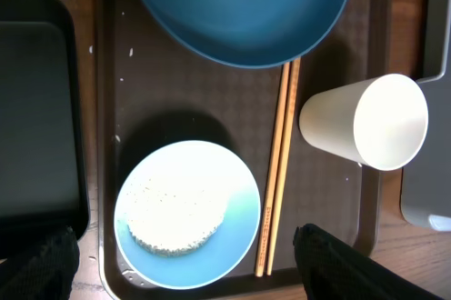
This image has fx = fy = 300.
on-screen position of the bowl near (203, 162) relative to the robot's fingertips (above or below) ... above
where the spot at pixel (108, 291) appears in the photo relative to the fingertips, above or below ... below
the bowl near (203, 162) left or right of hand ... right
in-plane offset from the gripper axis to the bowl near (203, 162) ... right 1.8 cm, down 6.5 cm
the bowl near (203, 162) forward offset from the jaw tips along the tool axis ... 15.9 cm
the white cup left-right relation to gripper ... right
